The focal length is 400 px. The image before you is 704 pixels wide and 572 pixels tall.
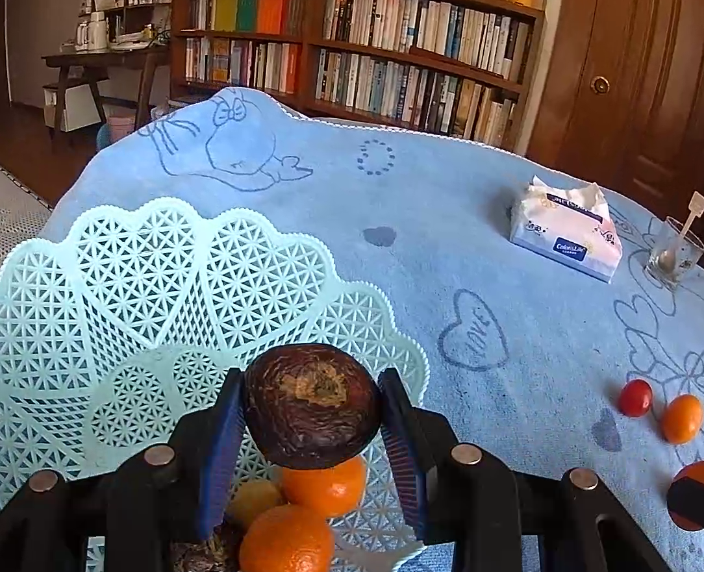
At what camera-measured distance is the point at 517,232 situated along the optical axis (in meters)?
0.384

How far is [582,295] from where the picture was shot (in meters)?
0.345

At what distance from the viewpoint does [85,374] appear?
0.531 feet

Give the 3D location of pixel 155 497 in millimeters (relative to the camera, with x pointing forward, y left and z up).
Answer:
(60, 35, -40)

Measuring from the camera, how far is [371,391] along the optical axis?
11.2 cm

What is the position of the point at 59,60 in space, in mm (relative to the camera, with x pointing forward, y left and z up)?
(1750, 1840, 1469)

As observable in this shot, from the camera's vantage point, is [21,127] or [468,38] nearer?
[468,38]

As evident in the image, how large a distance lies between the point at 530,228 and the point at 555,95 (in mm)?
1176

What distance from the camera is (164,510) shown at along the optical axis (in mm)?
60

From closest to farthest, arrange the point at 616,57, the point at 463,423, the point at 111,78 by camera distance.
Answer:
the point at 463,423 → the point at 616,57 → the point at 111,78

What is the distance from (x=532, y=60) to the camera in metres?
1.029

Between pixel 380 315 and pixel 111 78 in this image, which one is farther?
pixel 111 78

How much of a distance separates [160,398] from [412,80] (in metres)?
1.379

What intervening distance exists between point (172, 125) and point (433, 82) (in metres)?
1.172

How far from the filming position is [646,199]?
3.857 ft

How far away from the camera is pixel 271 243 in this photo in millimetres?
215

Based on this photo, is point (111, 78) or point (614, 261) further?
point (111, 78)

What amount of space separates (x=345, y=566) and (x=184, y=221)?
0.184 meters

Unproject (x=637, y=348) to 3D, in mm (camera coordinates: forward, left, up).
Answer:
(300, -268, -58)

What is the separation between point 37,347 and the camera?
0.141 m

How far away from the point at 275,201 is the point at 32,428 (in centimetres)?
28.7

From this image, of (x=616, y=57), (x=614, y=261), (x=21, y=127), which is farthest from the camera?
(x=21, y=127)

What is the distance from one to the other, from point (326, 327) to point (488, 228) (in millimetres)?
261
